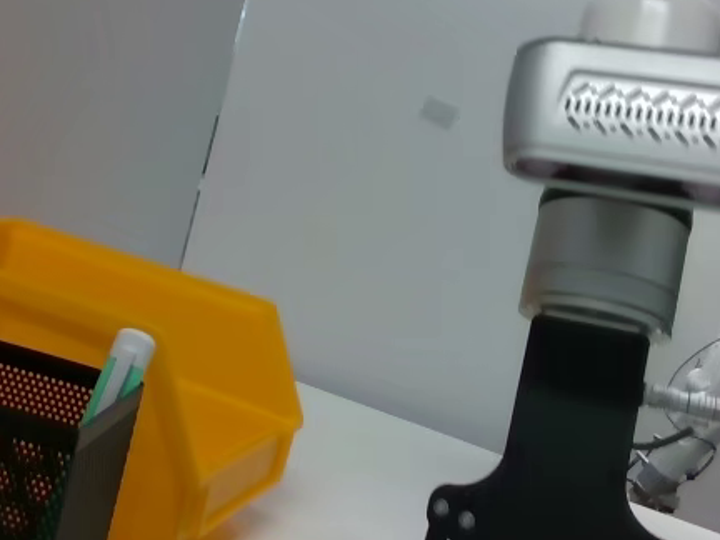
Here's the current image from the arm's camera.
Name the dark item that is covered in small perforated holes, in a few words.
A mesh holder

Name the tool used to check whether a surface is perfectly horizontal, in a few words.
A spirit level

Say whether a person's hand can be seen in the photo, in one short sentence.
No, there is no person's hand in view.

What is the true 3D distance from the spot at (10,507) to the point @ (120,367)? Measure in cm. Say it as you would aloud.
seven centimetres

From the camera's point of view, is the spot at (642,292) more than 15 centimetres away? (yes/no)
yes

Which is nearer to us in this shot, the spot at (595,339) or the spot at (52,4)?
the spot at (595,339)

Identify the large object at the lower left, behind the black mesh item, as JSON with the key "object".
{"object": "plastic storage bin"}

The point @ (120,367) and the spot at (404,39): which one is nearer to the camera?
the point @ (120,367)

